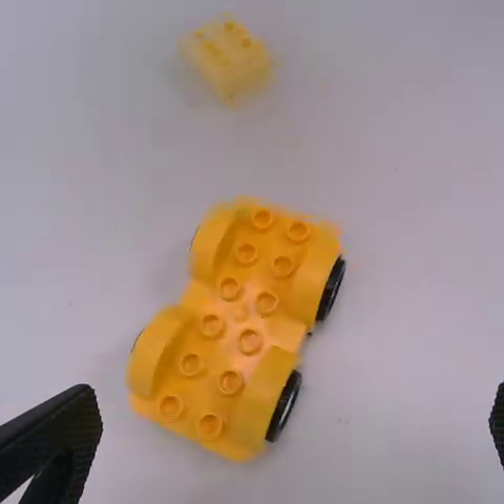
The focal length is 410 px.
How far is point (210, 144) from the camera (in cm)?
21.7
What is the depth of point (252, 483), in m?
0.155
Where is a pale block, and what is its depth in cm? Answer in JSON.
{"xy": [228, 59], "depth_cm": 21.4}
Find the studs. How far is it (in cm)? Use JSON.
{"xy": [250, 341], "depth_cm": 15.6}
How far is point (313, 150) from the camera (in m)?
0.212
